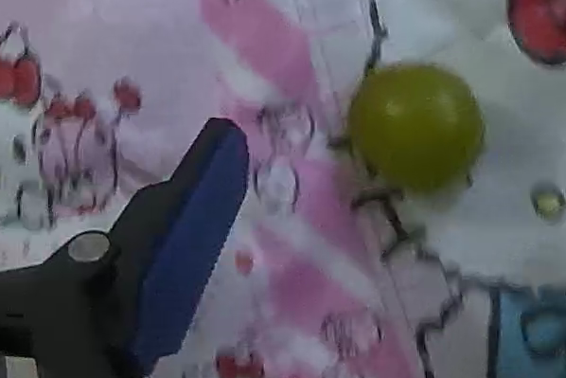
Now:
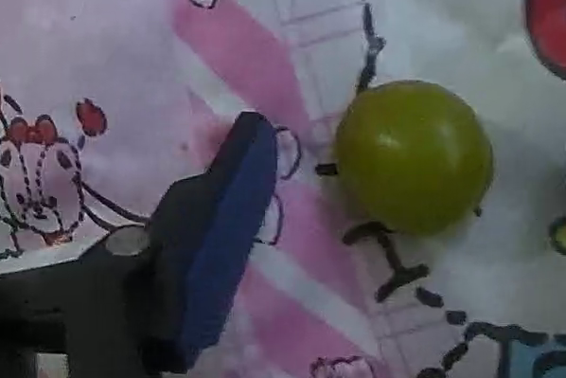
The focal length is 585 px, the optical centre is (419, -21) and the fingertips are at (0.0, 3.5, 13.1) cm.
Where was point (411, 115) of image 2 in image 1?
[413, 90]
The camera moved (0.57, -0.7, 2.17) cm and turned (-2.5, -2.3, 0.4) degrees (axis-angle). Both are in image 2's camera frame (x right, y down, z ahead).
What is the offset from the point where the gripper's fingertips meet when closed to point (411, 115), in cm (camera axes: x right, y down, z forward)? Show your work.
In image 1: (413, 90)
Lens distortion: small
Corrected for the turn = (413, 90) rotated by (2.5, 2.3, -0.4) degrees = (437, 64)
Shift in y = 64 - 115 = -51 px
Pixels from centre = 64 - (-21) = 85 px
Depth = (focal length * move down - pixels from centre * move ahead) / shift = (585 * (-0.7) - 85 * 2.17) / (-51) = (-409.5 - 184.45) / (-51) = -593.95 / (-51) = 11.6 cm
Right of the camera = (x - centre x) * depth / focal length = (411 - 419) * 11.6 / 585 = -0.2 cm
Down from the camera = (y - centre y) * depth / focal length = (115 - (-21)) * 11.6 / 585 = 2.7 cm
Offset = (right, down, depth) - fingertips = (-0.2, 2.7, 11.6) - (0.0, 3.5, 13.1) = (-0.2, -0.8, -1.5) cm
Would the fingertips close on that exact spot? maybe
